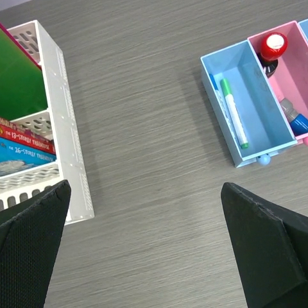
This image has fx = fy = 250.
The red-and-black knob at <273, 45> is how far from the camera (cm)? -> About 35 cm.
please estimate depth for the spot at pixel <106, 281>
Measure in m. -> About 0.39 m.
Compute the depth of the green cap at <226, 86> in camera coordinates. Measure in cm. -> About 42 cm.
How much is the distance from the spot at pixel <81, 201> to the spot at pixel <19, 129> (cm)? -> About 14 cm.
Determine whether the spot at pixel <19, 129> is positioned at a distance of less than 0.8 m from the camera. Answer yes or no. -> Yes.
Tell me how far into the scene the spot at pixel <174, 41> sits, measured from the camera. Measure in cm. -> About 46 cm.
